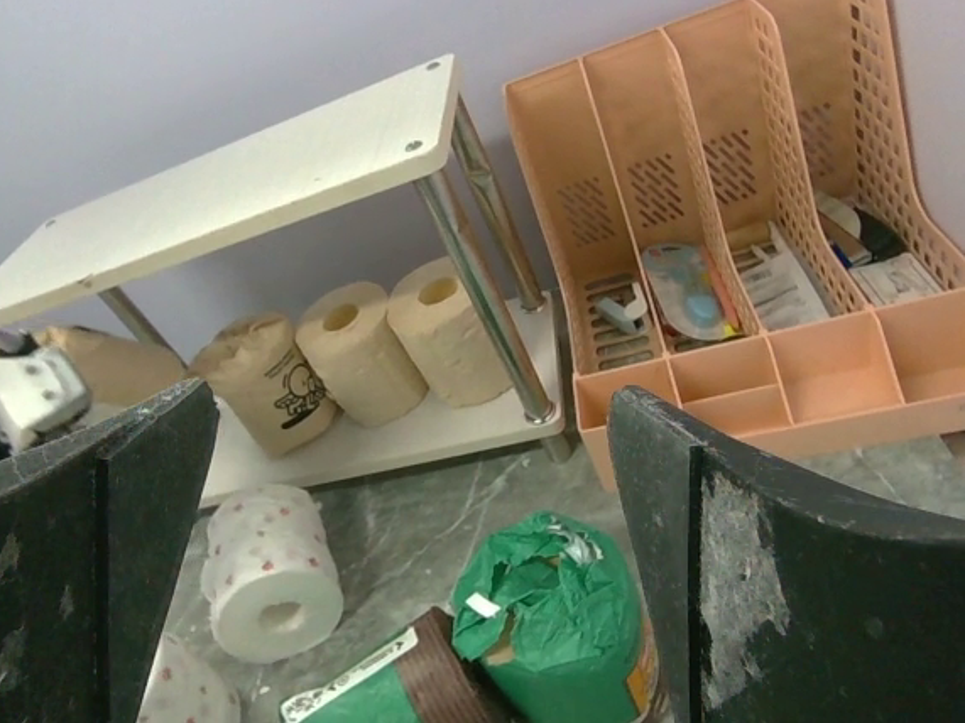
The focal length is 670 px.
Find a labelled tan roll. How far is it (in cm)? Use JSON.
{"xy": [269, 392], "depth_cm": 65.3}
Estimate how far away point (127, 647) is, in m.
0.104
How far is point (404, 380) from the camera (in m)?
0.669
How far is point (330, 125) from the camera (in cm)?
57.2
